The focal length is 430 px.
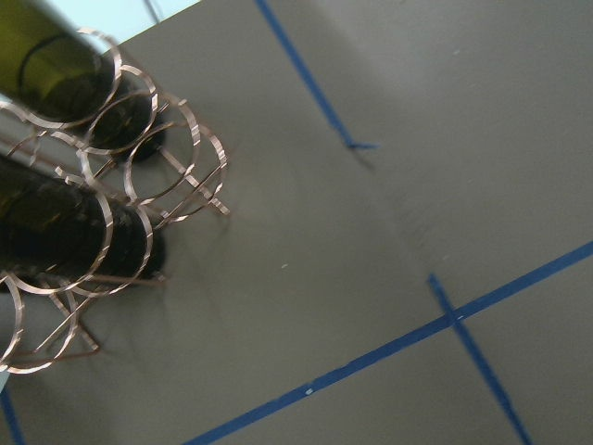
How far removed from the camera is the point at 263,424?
1.162 ft

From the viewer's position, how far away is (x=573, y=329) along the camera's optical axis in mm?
347

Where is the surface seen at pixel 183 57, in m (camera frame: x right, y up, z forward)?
(-0.098, 0.146, 0.375)

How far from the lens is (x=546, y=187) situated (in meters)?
0.354

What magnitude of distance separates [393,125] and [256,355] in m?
0.223

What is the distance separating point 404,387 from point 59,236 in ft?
0.921

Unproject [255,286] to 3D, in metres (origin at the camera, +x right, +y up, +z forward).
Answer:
(-0.035, -0.052, 0.360)

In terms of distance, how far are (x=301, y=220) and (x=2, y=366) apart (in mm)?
284

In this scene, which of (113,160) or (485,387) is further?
(113,160)

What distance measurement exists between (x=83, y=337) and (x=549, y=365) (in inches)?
15.15

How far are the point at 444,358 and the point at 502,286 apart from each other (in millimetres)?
76

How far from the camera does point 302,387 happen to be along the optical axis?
1.163 ft

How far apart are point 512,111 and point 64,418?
455mm

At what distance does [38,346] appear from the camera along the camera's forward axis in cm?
36.4

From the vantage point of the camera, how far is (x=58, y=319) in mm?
364

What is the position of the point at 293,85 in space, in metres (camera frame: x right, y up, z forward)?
(-0.003, 0.119, 0.368)

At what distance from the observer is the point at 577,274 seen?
35.0 centimetres

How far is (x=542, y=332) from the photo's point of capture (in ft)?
1.142

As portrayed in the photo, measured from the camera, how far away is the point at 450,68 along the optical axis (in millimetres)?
363
